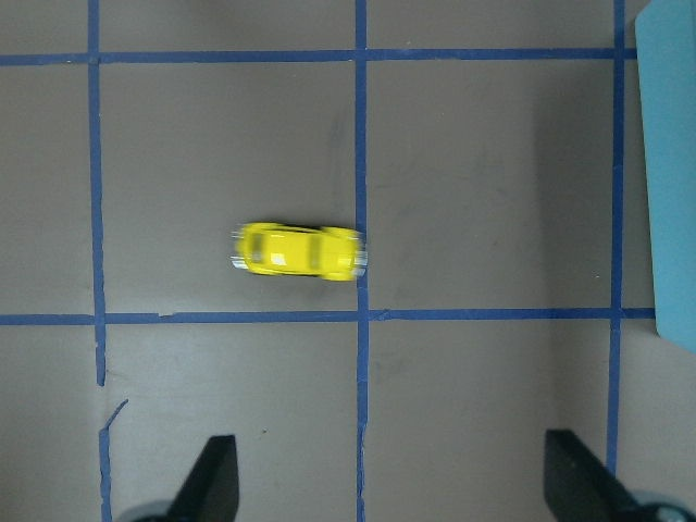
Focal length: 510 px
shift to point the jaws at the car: 82 mm left; 36 mm up
